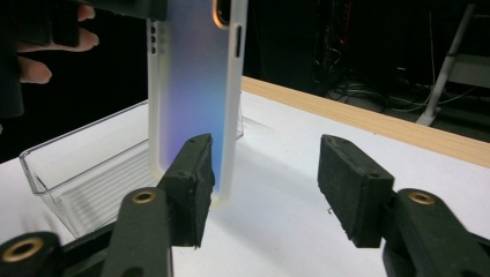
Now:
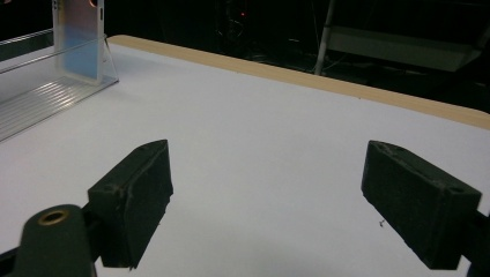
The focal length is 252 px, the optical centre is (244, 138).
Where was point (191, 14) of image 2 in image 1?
[290, 44]
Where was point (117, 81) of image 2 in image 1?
[242, 134]
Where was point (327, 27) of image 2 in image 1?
[451, 56]
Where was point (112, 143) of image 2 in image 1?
[247, 220]
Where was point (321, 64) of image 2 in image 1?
[438, 98]
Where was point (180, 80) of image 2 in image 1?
[309, 139]
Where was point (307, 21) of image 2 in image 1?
[421, 48]
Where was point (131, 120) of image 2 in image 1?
[263, 190]
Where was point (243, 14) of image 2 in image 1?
[342, 42]
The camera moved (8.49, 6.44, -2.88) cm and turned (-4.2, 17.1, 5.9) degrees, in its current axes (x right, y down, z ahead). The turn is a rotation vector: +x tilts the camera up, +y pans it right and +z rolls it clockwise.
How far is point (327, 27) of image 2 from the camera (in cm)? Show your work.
Same point in image 1: (451, 56)
Lens distortion: small
Without the rotation = (451, 56) rotated by (4.2, -17.1, -5.9) degrees = (343, 36)
Parallax in x = 343 − 327 = 16 px
Pixels from centre = 343 − 244 = 99 px
Depth = (focal length × move right − pixels from centre × move ahead) / parallax = (252 × 8.49 − 99 × (-2.88)) / 16 = (2139.48 − (-285.12)) / 16 = 2424.6 / 16 = 151.5 cm
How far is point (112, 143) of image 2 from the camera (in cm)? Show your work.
Same point in image 1: (247, 220)
Lens distortion: small
Without the rotation = (247, 220) rotated by (4.2, -17.1, -5.9) degrees = (178, 206)
Parallax in x = 178 − 112 = 66 px
Pixels from centre = 178 − 244 = -66 px
Depth = (focal length × move right − pixels from centre × move ahead) / parallax = (252 × 8.49 − (-66) × (-2.88)) / 66 = (2139.48 − 190.08) / 66 = 1949.4 / 66 = 29.5 cm
